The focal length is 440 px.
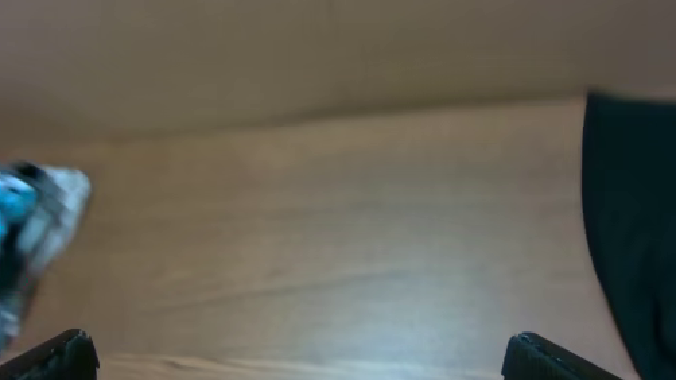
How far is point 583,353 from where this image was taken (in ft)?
1.709

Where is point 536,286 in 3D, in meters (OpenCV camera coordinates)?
(0.246, 0.120, 0.565)

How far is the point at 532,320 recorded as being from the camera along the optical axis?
54.6 centimetres

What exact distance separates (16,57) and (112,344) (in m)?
0.439

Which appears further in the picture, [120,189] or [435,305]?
[120,189]

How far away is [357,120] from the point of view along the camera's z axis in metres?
0.735

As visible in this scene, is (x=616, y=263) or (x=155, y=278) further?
(x=155, y=278)

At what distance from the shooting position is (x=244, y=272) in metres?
0.630

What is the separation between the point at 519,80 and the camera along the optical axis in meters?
0.659

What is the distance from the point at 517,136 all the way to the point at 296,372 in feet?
1.518

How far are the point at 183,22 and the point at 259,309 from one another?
0.396 meters

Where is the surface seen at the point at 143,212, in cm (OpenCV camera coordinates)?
(-32.9, 3.7, 71.0)

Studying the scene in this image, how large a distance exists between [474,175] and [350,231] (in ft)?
0.646

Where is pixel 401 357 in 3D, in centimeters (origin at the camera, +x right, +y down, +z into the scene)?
(7.8, 20.7, 54.4)

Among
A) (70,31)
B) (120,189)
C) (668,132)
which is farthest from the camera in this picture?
(120,189)

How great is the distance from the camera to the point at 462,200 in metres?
0.637

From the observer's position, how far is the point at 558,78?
65.7 centimetres

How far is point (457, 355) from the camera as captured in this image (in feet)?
1.766

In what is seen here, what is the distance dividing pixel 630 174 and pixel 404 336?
367mm

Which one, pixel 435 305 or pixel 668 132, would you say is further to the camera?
pixel 668 132

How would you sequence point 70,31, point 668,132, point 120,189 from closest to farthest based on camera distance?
point 70,31 < point 668,132 < point 120,189

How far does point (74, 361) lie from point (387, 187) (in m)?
0.598

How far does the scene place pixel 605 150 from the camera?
2.071 feet
